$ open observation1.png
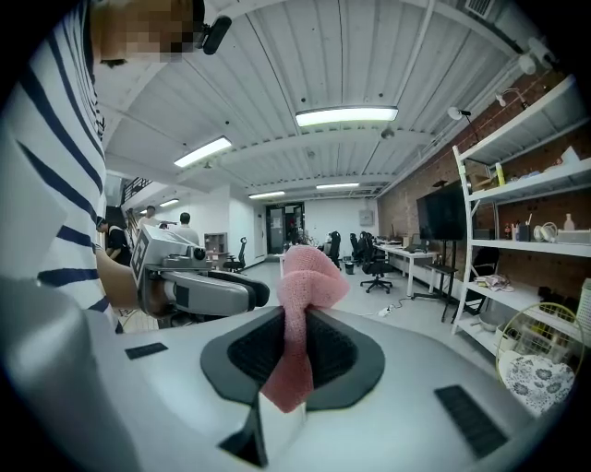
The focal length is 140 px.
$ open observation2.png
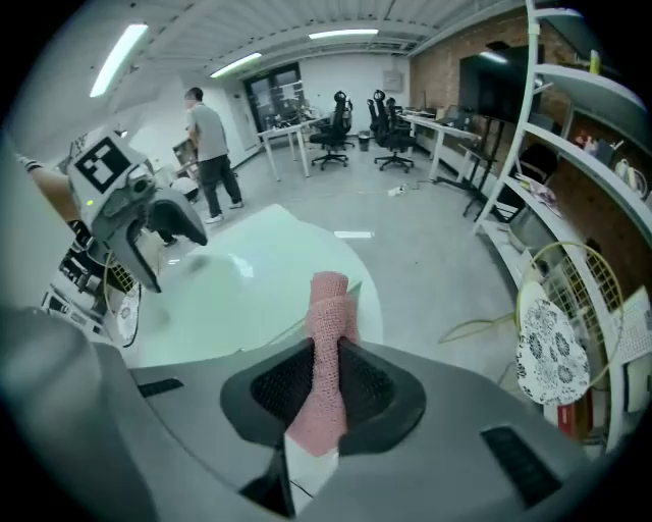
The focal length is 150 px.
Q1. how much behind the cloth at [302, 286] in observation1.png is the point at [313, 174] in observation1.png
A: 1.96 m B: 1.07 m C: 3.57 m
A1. C

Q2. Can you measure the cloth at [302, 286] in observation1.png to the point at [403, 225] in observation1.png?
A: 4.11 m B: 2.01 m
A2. A

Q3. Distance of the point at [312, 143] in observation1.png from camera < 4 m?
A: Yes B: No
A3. A

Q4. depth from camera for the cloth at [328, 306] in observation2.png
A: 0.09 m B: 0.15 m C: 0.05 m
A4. A

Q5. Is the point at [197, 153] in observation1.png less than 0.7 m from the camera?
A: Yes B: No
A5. B

